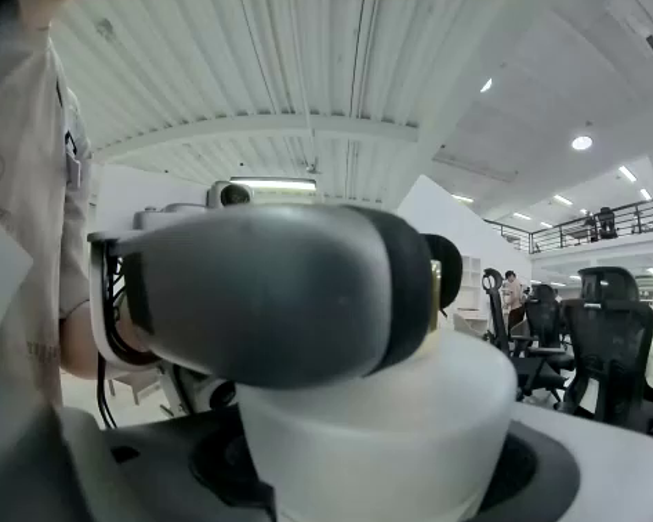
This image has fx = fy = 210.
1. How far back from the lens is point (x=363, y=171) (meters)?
2.839 m
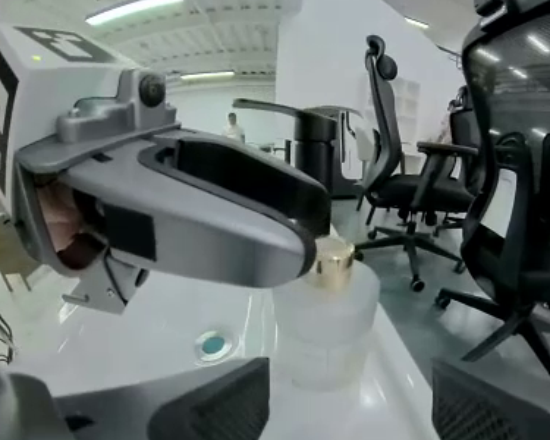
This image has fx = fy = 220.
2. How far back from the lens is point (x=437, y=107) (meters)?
3.111 m
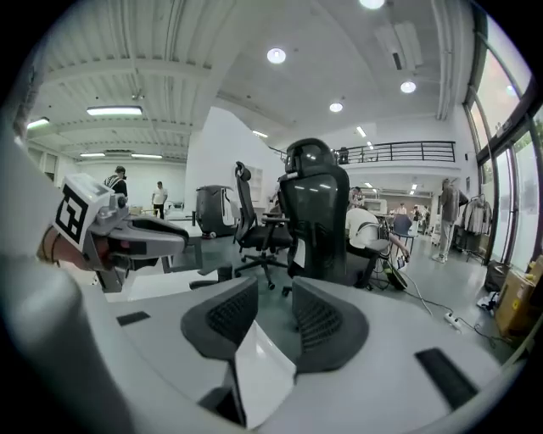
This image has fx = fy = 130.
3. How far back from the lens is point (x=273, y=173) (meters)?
4.527 m
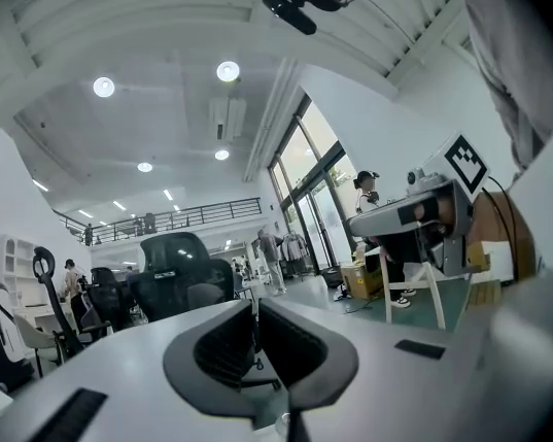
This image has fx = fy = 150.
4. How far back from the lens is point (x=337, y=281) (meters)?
2.760 m
